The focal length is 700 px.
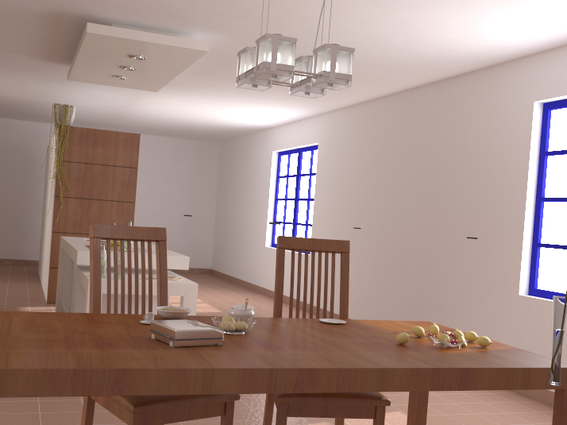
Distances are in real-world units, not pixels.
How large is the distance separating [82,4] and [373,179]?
3701 mm

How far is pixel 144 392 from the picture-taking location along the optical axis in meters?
1.74

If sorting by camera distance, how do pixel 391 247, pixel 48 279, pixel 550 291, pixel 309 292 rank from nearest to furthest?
pixel 550 291
pixel 391 247
pixel 48 279
pixel 309 292

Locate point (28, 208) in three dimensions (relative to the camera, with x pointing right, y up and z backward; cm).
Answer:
(-443, 7, -1218)

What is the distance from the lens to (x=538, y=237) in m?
5.21

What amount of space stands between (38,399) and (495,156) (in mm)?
3799

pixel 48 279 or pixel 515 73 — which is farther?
pixel 48 279

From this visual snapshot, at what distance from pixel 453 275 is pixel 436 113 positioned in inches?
59.4

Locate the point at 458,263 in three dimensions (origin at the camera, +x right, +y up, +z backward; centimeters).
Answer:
(148, -43, -596)

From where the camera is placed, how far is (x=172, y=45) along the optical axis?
5246 millimetres

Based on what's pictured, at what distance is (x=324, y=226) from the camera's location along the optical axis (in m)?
8.60

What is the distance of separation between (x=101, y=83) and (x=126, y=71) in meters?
0.79

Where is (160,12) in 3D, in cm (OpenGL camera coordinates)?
(-85, 138, -489)

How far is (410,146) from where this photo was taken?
22.4ft

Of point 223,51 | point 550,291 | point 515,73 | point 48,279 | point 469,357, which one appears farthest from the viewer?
point 48,279

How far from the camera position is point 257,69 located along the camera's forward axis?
2230mm

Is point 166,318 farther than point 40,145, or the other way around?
point 40,145

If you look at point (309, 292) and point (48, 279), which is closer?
point (48, 279)

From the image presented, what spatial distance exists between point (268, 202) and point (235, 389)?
876 cm

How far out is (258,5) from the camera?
180 inches

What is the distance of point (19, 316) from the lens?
7.74 feet

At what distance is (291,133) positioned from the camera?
32.4ft

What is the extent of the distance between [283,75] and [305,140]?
7.21 metres
